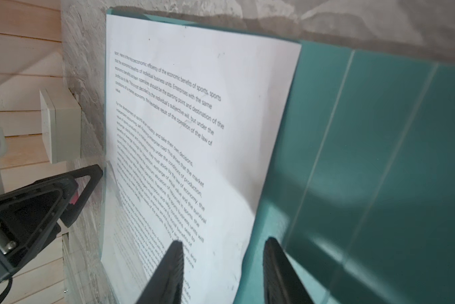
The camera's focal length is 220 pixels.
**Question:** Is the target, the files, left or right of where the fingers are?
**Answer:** Left

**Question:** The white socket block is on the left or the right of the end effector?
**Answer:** Left

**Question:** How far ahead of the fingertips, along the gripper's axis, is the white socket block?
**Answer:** Approximately 0.233 m

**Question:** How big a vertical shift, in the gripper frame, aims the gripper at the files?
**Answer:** Up: 0.038 m

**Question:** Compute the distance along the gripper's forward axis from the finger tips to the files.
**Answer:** Approximately 0.066 m

